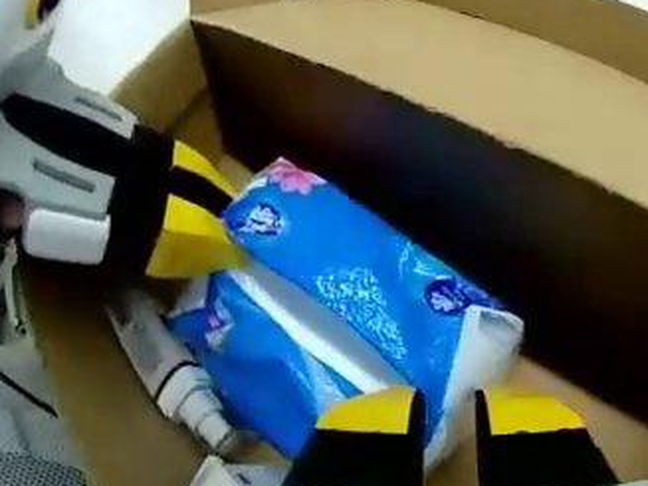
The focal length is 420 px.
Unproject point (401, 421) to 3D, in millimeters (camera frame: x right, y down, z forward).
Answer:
(16, 42, 91)

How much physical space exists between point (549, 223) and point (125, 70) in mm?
470

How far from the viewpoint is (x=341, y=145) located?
6.33 inches

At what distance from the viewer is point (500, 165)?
0.102 meters

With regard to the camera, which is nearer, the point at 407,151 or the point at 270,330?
the point at 407,151

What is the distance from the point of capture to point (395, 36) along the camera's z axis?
0.166 m

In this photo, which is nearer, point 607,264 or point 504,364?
point 607,264

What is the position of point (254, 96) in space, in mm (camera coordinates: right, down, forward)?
(-37, -69, 194)

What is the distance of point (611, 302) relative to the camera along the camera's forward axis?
103mm

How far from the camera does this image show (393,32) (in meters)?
0.172

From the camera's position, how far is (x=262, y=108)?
0.644 feet

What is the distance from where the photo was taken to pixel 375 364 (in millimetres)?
132

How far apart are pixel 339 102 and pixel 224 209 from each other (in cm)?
7.7

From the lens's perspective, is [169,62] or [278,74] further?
[169,62]

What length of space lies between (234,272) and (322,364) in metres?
0.053

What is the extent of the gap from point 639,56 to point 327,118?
0.558 feet

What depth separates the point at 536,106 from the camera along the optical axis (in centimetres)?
11.4
